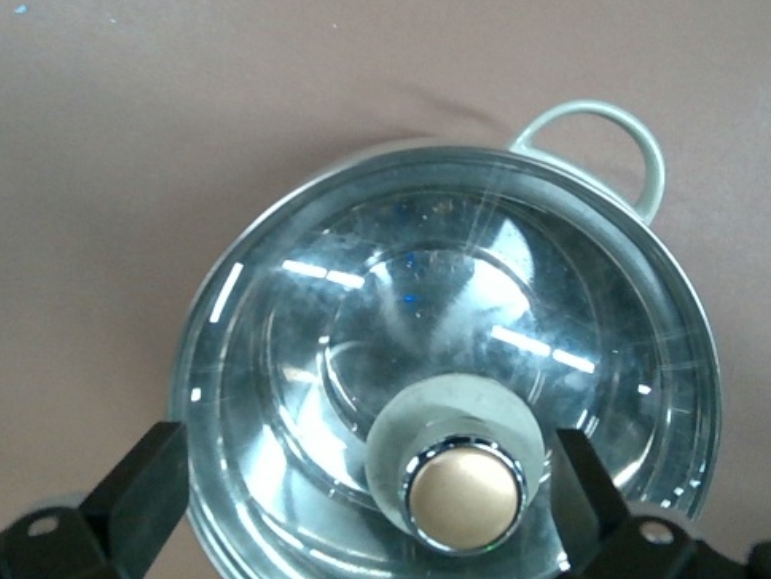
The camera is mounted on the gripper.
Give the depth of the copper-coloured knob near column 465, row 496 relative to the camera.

0.209 m

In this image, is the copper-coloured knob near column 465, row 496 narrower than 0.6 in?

no

